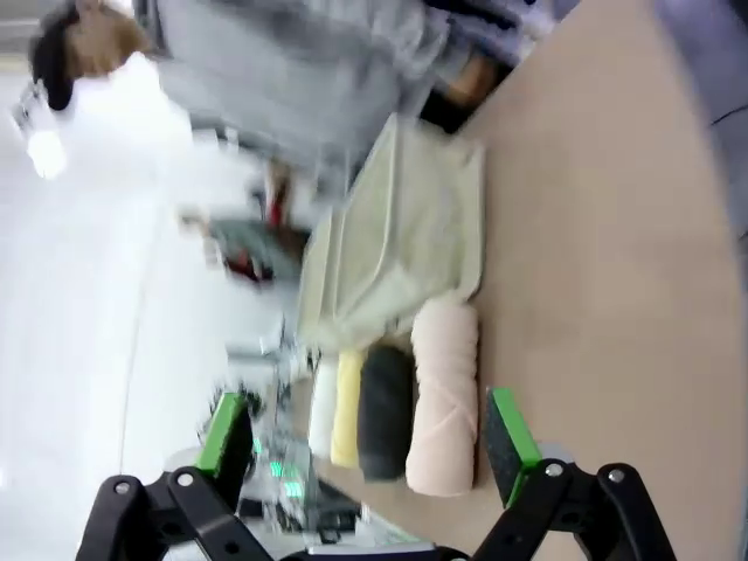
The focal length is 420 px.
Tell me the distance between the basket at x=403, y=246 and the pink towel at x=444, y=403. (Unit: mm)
Just about 182 mm.
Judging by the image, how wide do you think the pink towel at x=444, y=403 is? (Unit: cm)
Around 6.7 cm, I'd say.
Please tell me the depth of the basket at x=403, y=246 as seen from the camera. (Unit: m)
Around 0.481 m.
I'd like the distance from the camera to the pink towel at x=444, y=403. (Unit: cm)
Depth: 44.0 cm.
